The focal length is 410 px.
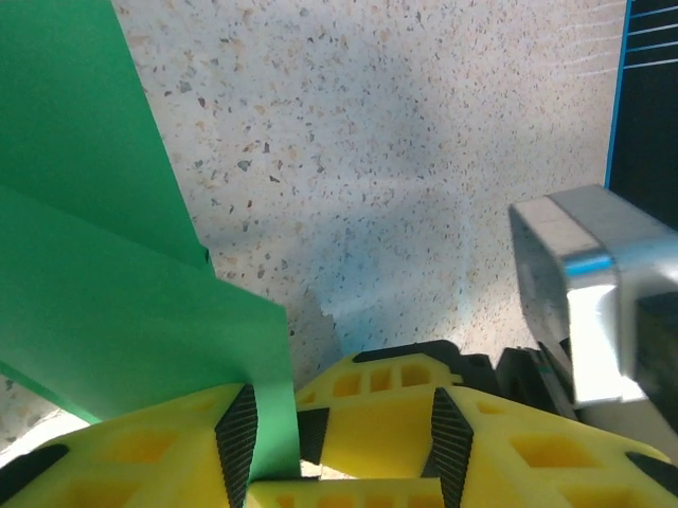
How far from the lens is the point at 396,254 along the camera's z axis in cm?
18.9

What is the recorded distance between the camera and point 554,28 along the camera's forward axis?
295 mm

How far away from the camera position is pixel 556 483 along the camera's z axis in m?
0.056

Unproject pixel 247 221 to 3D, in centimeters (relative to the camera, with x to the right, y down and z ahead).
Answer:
(-2.8, -1.0, 12.8)

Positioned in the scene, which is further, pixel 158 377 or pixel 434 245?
pixel 434 245

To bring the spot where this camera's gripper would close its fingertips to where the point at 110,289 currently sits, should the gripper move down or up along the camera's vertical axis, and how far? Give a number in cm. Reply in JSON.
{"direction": "up", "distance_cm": 2.7}

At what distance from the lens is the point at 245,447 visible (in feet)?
0.290

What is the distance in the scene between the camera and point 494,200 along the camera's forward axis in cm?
25.8

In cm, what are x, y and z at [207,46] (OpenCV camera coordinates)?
(-3.6, -5.6, 11.1)

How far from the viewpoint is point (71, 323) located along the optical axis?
0.077m

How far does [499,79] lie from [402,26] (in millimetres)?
100

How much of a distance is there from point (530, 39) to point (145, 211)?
27.0 centimetres

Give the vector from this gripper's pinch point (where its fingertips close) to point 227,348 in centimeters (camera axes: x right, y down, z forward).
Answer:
(-2.5, -1.4, -0.4)

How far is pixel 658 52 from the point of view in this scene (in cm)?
46.9

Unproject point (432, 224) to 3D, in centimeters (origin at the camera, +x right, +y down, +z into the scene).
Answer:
(4.7, -1.4, 20.8)

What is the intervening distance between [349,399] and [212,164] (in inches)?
3.33

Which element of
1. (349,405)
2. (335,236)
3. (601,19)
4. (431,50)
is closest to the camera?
(349,405)

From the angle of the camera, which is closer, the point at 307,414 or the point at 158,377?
the point at 158,377

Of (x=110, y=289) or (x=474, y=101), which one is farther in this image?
(x=474, y=101)

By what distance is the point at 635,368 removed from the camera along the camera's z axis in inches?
3.18

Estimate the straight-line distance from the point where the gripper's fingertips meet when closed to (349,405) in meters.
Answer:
0.041

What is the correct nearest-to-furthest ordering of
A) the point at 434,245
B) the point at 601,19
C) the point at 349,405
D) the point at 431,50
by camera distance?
the point at 349,405
the point at 431,50
the point at 434,245
the point at 601,19

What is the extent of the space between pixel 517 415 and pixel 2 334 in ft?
0.309

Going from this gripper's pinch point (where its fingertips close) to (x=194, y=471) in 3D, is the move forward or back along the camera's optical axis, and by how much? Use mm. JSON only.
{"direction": "back", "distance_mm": 32}

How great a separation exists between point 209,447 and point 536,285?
0.276 feet

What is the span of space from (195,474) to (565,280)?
0.249 feet

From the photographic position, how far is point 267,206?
5.23 inches
